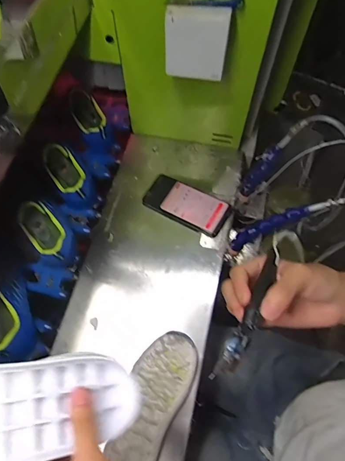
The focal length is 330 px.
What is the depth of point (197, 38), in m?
0.44
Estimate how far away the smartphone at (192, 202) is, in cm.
62.0
